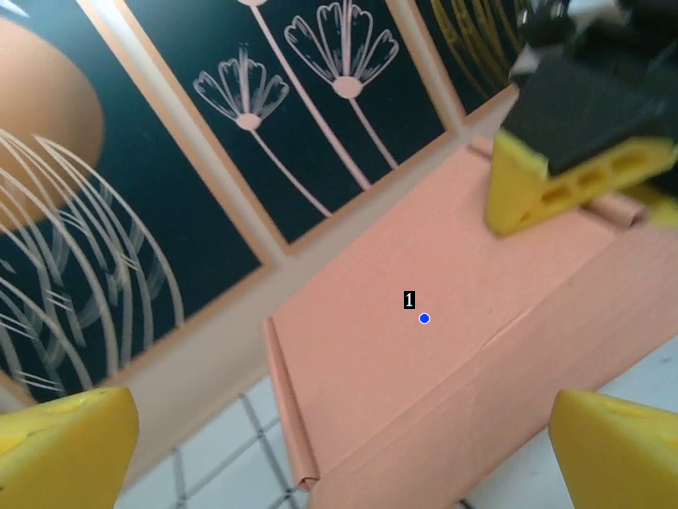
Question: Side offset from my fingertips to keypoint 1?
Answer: Right by 3.4 cm.

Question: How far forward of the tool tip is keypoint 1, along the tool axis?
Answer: 7.3 cm.

